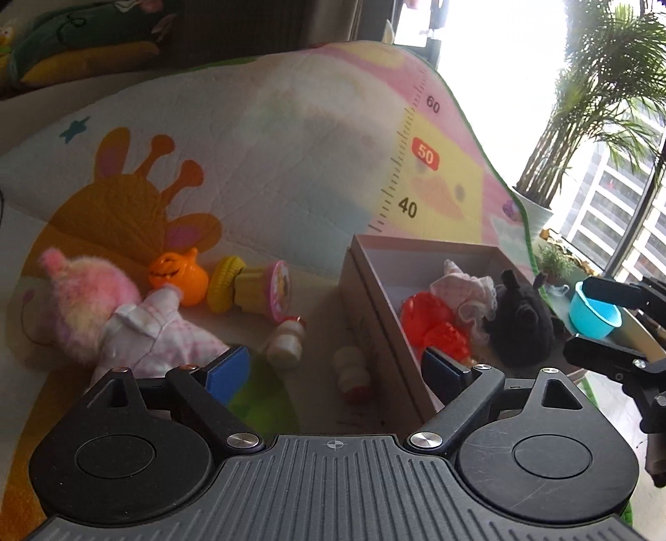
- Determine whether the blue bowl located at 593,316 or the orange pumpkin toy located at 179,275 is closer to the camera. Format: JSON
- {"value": "orange pumpkin toy"}
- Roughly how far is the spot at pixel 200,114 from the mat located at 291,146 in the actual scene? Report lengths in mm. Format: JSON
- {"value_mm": 111}
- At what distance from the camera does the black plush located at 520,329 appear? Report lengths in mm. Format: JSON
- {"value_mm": 241}
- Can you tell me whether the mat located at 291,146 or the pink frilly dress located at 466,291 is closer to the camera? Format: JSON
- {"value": "pink frilly dress"}
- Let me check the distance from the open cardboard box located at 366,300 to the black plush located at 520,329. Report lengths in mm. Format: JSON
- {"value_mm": 145}
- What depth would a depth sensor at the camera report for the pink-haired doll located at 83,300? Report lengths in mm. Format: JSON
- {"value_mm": 158}
